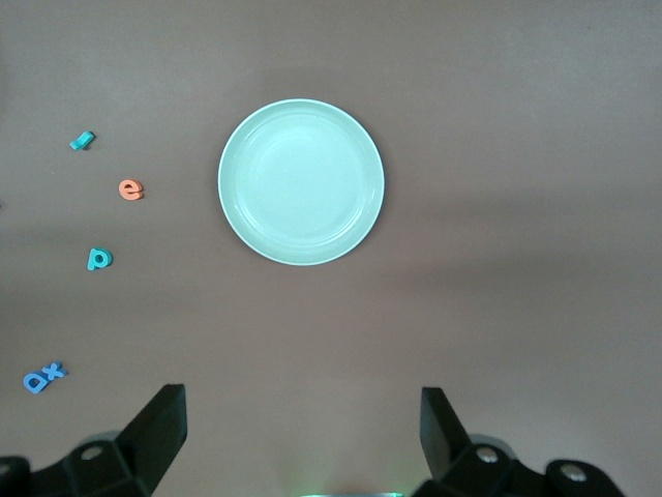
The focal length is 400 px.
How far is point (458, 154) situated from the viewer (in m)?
0.49

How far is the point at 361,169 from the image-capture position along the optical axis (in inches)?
19.26

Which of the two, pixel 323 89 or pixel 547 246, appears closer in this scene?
pixel 323 89

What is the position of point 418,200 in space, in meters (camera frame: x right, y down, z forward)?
(0.108, -0.063, 0.511)

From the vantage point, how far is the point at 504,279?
0.54 meters

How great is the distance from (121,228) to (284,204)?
0.22 meters

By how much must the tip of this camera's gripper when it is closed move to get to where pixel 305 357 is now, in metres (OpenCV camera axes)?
(-0.030, 0.095, 0.413)

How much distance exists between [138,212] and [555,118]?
535 mm

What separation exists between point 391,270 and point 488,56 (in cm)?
28.4

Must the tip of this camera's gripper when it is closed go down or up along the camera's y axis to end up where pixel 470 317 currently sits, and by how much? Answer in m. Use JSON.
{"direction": "down", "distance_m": 0.034}

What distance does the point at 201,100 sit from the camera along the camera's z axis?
0.47 metres

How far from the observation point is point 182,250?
1.734ft

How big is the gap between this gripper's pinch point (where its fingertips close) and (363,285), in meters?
0.38

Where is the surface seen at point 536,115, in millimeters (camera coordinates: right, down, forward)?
(246, -163, 482)

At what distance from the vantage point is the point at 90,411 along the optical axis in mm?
605

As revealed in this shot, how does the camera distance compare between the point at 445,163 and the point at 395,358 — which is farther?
the point at 395,358

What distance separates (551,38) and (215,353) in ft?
1.93

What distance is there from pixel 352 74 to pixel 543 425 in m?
0.58

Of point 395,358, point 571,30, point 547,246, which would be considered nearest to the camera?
point 571,30

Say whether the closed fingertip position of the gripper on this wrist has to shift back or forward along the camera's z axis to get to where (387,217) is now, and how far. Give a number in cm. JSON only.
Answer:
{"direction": "forward", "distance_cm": 35.3}

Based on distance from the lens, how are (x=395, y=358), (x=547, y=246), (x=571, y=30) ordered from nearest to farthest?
(x=571, y=30)
(x=547, y=246)
(x=395, y=358)

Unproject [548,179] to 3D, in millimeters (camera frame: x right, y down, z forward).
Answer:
(272, -89, 504)

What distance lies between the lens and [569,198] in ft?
1.68

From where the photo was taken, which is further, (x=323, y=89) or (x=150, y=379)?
(x=150, y=379)

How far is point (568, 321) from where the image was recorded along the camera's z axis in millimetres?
562

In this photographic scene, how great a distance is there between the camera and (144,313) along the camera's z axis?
0.56 meters

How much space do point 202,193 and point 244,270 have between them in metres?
0.12
